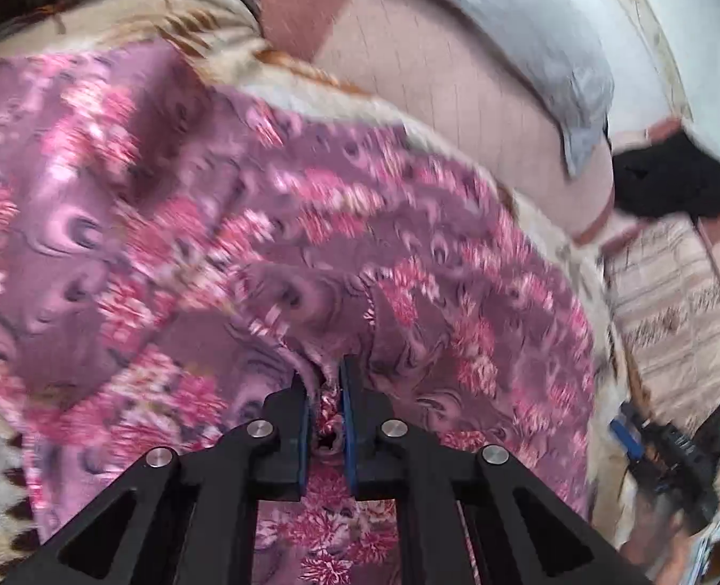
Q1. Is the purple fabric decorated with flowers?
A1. Yes, it has pink flowers all over it.

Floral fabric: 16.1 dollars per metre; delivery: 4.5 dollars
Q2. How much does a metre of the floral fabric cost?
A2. The floral fabric costs 16.1 dollars per metre.

Q3. depth of the pink pillow at (438, 90)
Measure in cm.
A3. 34.2

Q4. Could you work out the distance between the pink pillow at (438, 90) and the surface at (101, 44)? Measure in cm.
A4. 36.0

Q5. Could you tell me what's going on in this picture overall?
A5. A dark gripper is pinching a piece of purple fabric covered in pink flowers, which is spread over a cream patterned cloth. Pinkish cushions, something grey and a black item lie around it. A hand holding another dark device shows at the lower right.

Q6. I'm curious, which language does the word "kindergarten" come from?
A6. German

Q7. Estimate the distance between the camera and the surface at (262, 71). Measure in cm.
A7. 22.0

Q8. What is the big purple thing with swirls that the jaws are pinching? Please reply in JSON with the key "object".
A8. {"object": "floral fabric"}

